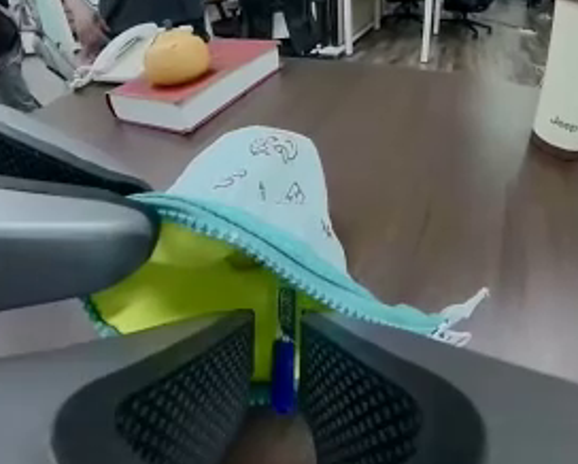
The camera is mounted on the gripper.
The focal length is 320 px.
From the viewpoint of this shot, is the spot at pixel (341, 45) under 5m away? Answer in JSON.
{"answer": true}

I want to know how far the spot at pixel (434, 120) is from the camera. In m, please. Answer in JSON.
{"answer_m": 0.365}

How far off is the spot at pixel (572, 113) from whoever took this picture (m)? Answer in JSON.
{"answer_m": 0.252}

